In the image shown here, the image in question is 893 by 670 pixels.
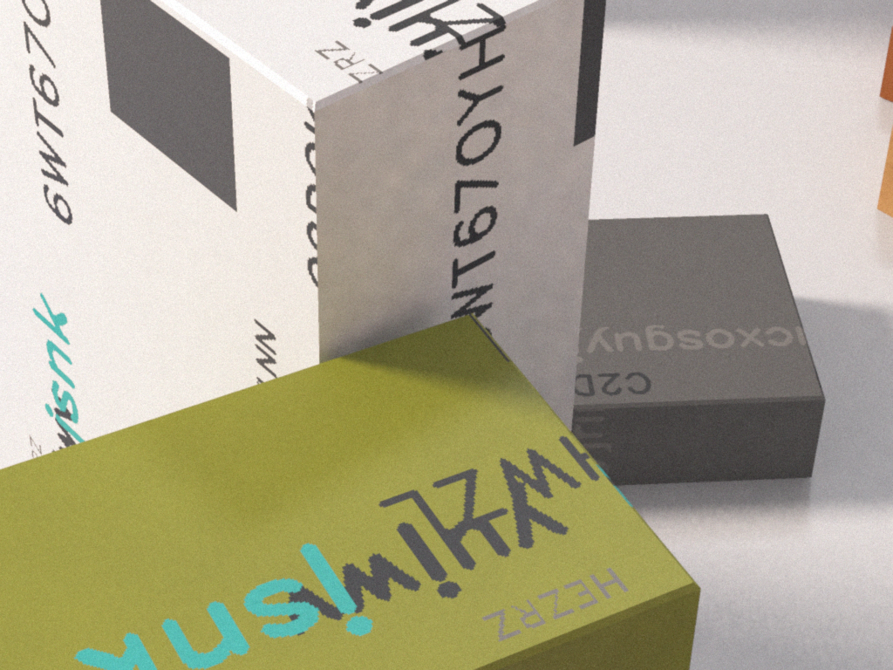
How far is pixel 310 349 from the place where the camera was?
0.325 m

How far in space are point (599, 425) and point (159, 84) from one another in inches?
8.97

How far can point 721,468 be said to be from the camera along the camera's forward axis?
0.545 metres

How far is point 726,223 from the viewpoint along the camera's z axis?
58.3 centimetres

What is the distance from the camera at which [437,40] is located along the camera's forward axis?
0.308m

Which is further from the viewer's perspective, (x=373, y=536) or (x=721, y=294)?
(x=721, y=294)

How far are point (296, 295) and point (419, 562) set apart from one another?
50 millimetres

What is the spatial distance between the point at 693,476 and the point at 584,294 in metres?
0.054

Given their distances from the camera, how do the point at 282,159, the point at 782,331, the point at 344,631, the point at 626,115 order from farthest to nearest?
1. the point at 626,115
2. the point at 782,331
3. the point at 282,159
4. the point at 344,631

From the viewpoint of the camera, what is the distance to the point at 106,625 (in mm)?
283

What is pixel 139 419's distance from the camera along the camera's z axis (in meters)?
0.386

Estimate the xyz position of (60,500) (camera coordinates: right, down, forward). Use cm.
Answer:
(-5.2, 2.2, 30.0)

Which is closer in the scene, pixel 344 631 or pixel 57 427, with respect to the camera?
pixel 344 631

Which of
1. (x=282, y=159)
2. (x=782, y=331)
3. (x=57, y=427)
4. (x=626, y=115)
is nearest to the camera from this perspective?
(x=282, y=159)

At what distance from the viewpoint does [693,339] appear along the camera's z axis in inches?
21.55

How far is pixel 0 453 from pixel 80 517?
0.516ft

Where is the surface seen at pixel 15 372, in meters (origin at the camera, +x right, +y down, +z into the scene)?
(-0.082, 0.007, 0.423)

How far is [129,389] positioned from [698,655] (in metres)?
0.178

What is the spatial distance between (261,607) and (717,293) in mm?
294

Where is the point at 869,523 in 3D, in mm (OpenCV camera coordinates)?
(103, 46, 540)

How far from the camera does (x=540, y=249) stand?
34.7 cm

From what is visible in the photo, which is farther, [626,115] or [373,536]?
[626,115]

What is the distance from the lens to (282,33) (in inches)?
12.14
